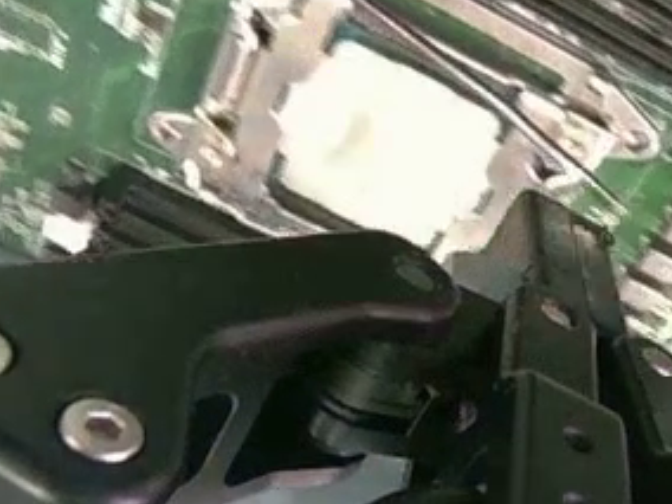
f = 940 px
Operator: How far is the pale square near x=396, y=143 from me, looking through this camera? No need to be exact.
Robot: 209 mm
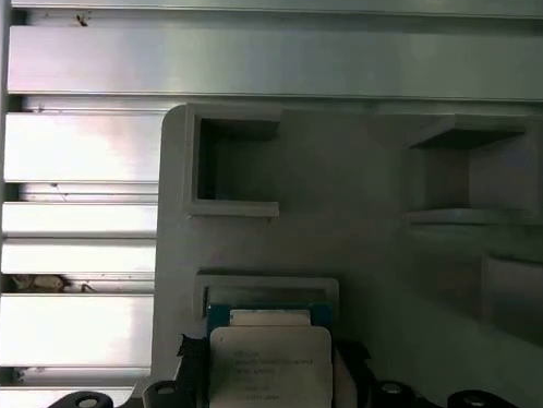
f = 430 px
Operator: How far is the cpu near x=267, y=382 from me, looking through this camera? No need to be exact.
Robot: 150 mm
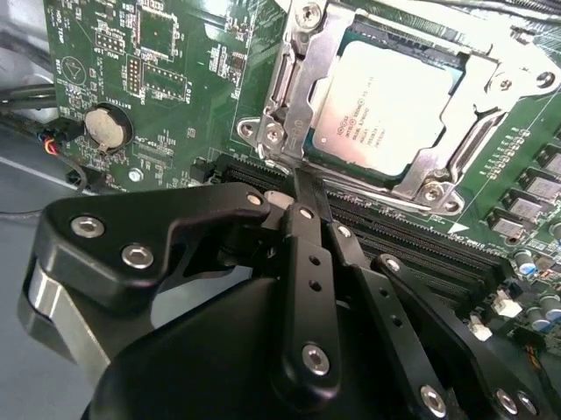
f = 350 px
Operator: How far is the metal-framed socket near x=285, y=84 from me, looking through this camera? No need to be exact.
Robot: 132 mm
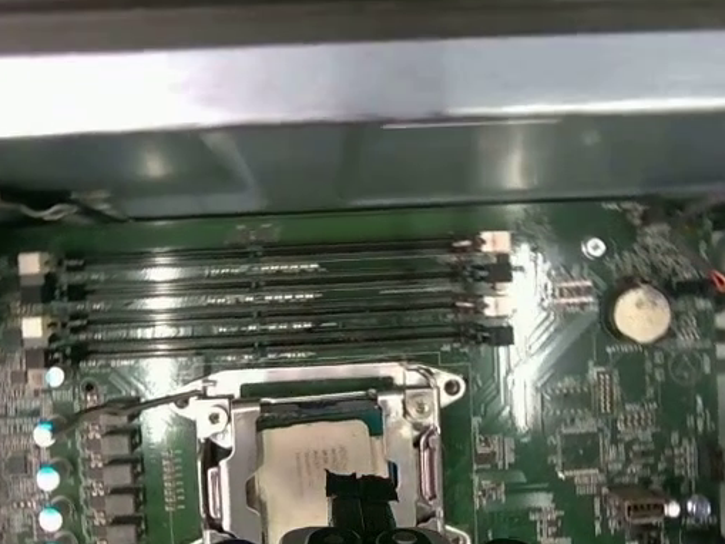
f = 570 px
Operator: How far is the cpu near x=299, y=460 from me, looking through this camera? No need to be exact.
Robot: 187 mm
